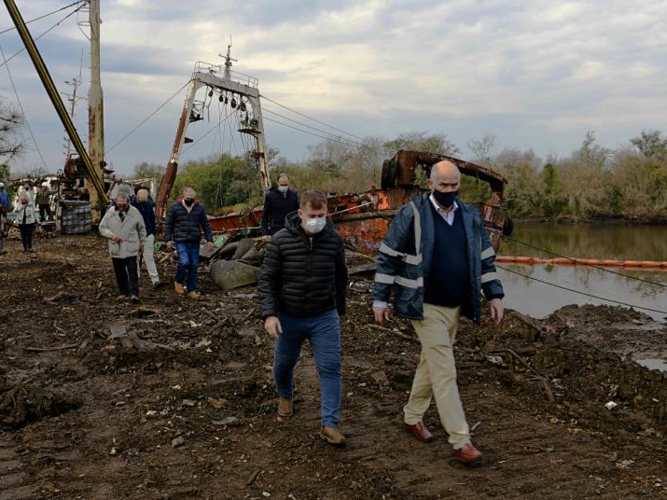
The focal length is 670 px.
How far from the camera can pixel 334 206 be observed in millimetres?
17201

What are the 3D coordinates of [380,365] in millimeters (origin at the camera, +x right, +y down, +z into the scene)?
(481, 1195, 7052)

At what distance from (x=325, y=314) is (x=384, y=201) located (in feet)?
36.9

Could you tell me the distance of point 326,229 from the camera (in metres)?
4.86

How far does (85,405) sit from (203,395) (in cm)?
98

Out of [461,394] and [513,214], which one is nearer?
[461,394]

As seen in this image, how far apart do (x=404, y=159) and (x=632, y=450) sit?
30.3 ft

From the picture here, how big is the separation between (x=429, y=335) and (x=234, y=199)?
138 feet

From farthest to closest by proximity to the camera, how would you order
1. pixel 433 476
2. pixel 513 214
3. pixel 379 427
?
pixel 513 214 > pixel 379 427 > pixel 433 476

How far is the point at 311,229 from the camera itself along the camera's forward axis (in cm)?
468

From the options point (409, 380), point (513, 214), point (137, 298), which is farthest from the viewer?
point (513, 214)

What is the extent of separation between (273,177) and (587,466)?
38.4m

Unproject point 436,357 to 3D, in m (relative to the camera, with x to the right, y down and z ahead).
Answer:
(0.67, 0.71, 4.49)

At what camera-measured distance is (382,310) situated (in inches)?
177

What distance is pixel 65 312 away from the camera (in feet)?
30.4

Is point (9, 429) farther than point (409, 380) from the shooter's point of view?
No

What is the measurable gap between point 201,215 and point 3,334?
11.0 ft

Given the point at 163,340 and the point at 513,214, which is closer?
the point at 163,340

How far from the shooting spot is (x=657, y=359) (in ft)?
29.1

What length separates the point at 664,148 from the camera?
50.8 metres

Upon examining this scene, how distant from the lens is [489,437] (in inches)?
198

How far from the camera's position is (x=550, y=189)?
43700mm

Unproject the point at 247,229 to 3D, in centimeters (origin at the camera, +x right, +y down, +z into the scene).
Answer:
(-203, -50, 1584)
